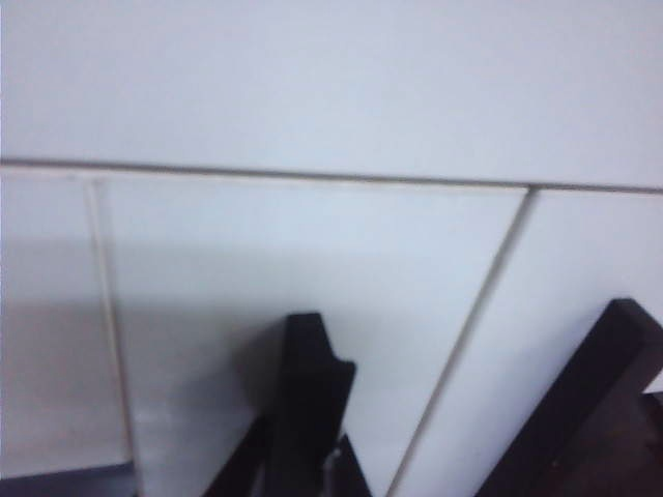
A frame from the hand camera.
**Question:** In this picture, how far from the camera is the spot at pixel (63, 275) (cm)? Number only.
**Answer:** 6.5

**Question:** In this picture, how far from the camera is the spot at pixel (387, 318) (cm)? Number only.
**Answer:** 8.6

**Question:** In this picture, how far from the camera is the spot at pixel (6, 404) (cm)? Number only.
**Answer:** 7.6

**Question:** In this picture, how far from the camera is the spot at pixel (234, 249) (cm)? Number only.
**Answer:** 7.0

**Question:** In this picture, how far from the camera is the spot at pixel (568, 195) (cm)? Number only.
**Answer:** 8.0

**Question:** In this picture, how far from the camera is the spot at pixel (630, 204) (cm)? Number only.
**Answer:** 8.5

